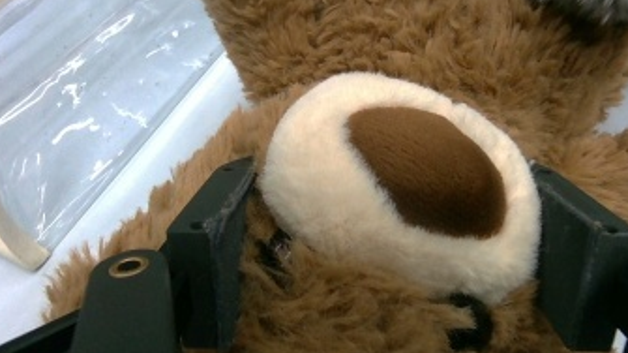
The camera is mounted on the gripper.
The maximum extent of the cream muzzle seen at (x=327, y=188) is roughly 58 mm.
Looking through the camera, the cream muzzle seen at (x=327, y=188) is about 81 mm away.
